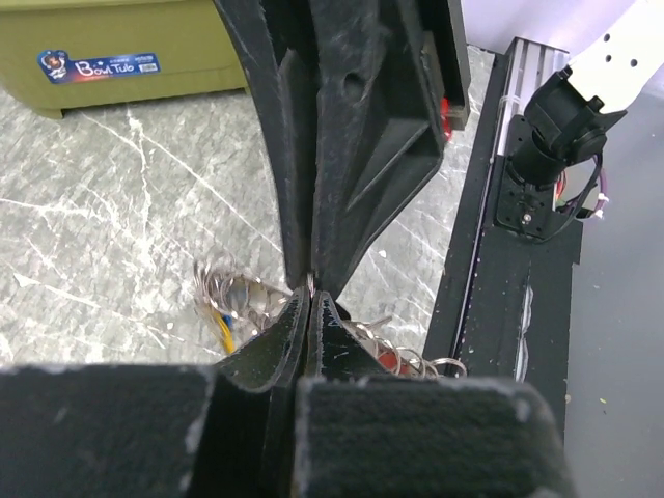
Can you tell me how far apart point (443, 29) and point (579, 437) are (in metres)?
0.427

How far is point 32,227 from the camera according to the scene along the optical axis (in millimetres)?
447

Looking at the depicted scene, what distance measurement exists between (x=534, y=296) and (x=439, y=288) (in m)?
0.112

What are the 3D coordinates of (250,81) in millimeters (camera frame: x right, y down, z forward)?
(-28, -59, 140)

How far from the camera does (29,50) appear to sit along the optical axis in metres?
0.416

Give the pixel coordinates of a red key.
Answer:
(390, 359)

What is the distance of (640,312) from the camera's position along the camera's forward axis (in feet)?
1.547

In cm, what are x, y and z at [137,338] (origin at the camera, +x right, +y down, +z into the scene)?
(-19.4, 8.7, 40.5)

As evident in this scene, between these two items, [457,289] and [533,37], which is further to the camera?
[533,37]

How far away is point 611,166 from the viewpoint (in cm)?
57.3

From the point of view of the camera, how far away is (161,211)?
18.58 inches

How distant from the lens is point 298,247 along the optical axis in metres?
0.154

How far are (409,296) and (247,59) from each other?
35.9 cm

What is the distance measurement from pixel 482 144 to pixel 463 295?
0.237 metres

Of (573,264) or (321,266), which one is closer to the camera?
(321,266)

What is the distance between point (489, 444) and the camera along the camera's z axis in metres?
0.030

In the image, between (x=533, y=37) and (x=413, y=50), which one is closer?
(x=413, y=50)

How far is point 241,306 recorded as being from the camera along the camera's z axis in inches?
16.85
